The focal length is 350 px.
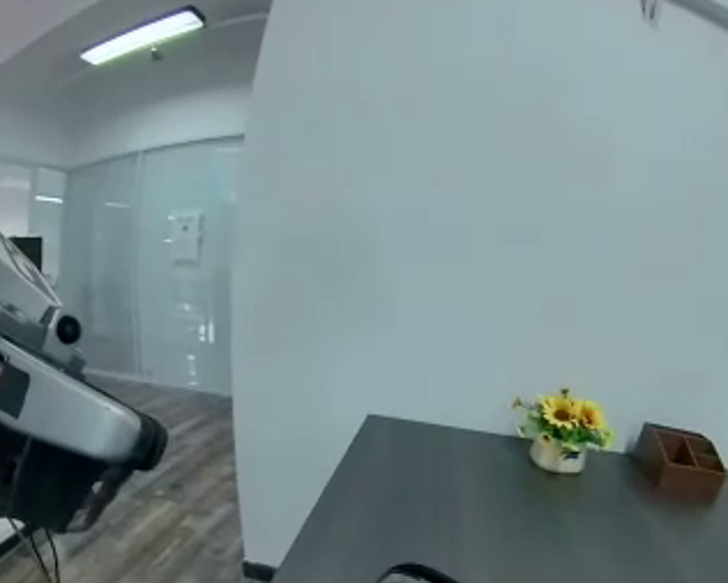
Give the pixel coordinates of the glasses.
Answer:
[427, 574]

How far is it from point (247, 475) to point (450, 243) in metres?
0.898

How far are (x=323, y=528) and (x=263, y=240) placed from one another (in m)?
0.728

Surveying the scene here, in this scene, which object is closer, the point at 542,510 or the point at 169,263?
the point at 542,510

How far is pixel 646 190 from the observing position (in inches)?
28.63

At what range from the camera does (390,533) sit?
16.13 inches

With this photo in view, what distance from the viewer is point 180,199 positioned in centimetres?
303.0

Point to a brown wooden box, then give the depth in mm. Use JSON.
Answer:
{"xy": [678, 457], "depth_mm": 587}

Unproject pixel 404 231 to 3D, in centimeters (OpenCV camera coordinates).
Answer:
(9.4, -14.4, 85.8)

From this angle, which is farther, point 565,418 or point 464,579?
point 565,418

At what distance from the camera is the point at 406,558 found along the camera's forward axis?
35.9 centimetres

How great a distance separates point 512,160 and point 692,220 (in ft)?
1.569

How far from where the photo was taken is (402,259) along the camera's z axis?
0.859 metres

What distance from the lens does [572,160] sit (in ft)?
2.527

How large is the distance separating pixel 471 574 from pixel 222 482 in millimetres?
1690

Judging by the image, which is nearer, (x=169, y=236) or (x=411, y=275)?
(x=411, y=275)

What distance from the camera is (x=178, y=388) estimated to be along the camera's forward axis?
3.018 metres

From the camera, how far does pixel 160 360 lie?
3061 mm

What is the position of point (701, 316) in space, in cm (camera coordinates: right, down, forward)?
(85.3, -0.5, 68.2)
